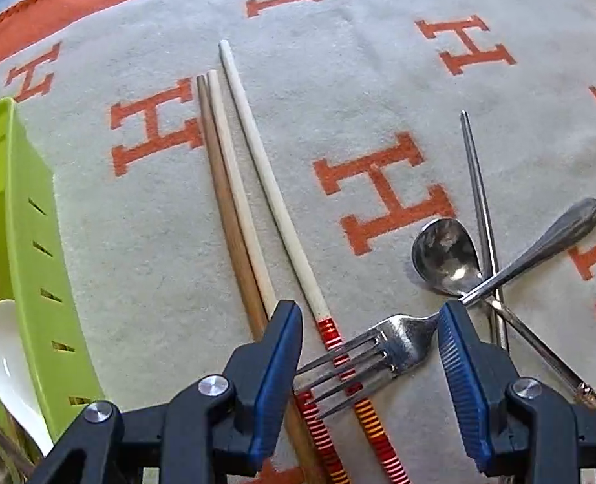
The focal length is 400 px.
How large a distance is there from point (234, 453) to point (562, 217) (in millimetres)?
163

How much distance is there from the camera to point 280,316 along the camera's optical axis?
114 mm

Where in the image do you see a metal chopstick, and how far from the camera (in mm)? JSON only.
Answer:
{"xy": [480, 195], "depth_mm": 156}

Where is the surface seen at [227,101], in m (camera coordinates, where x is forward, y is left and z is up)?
(0.181, 0.036, 0.066)

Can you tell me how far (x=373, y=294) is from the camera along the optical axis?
0.147m

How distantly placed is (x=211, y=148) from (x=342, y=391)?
11.3 centimetres

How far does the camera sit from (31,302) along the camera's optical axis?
0.113 meters

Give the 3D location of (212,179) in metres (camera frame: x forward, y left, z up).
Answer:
(0.167, 0.037, 0.026)

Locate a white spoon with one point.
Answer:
[8, 369]

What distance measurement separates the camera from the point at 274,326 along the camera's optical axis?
0.110 meters

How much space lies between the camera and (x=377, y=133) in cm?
17.0

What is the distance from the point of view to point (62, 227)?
6.46 inches

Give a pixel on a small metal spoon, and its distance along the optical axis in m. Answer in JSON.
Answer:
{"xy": [448, 256], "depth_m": 0.143}

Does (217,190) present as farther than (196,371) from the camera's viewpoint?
Yes

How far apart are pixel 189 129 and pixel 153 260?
0.063 metres

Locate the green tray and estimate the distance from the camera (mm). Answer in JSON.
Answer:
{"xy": [24, 189], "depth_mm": 135}

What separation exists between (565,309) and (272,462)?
13.3 cm

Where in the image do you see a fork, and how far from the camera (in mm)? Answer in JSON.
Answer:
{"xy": [419, 331], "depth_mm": 139}

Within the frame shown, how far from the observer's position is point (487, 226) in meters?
0.151

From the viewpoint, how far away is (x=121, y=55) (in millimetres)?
197

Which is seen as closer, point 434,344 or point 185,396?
point 185,396

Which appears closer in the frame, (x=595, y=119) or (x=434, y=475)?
(x=434, y=475)
